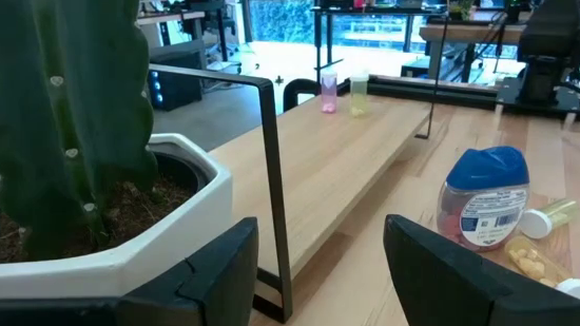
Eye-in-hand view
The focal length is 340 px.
Horizontally in the photo, is the path from the pink bottle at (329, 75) to the ribbed cactus to the right or to the left?
=> Left
Is the ribbed cactus farther from the camera or closer to it than the pink bottle?
=> Closer
